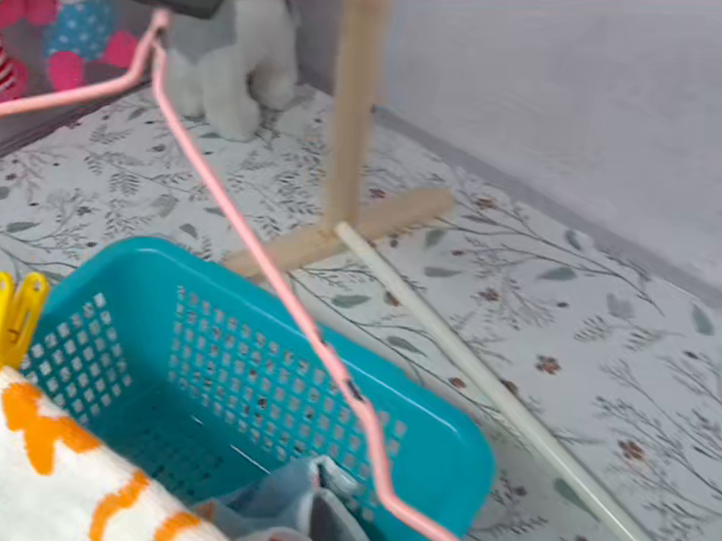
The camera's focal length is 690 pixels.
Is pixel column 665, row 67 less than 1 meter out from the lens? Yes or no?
Yes
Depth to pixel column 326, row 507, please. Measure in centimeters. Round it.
40 centimeters
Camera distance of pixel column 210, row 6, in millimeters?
227 millimeters
